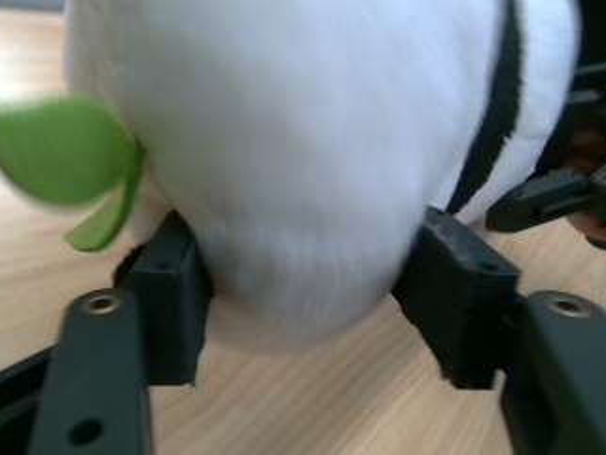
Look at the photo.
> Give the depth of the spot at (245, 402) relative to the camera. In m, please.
0.181 m
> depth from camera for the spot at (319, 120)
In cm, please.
7.5 cm
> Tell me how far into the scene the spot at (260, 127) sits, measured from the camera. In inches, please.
2.9 in
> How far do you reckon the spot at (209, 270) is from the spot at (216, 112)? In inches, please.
1.4 in
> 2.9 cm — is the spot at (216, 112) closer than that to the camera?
Nope
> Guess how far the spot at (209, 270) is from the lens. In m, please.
0.090 m
